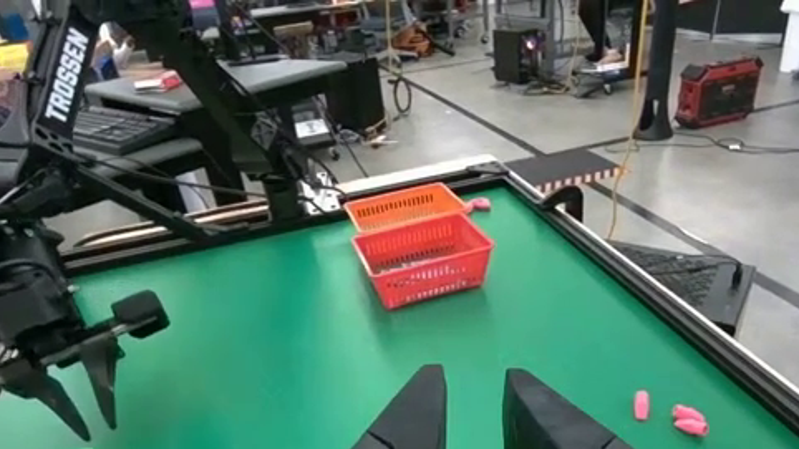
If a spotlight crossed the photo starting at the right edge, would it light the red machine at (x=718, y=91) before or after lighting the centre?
before
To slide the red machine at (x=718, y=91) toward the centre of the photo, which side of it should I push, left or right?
right
